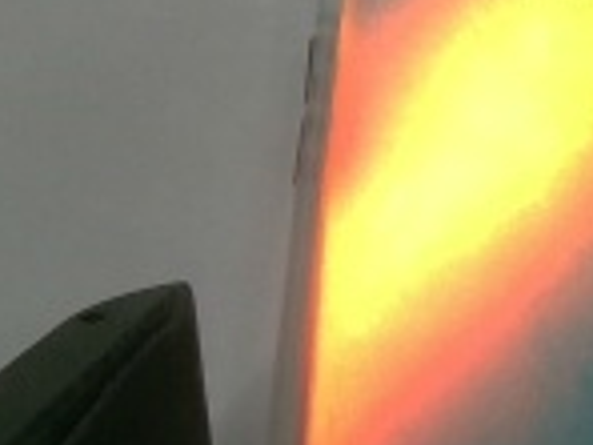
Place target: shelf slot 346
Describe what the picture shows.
A blurry close-up shows a dark, pointed gripper finger at the lower left, a plain grey surface, and a straight-edged object on the right with a bright yellow and orange glowing band across it.
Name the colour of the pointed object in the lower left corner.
It is a very dark, blackish colour.
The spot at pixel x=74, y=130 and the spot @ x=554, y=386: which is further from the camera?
The spot at pixel x=74, y=130.
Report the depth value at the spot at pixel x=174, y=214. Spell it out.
Five inches.
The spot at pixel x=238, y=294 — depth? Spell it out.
Five inches.
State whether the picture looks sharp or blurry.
Blurry
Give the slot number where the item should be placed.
The item should go in slot 346.
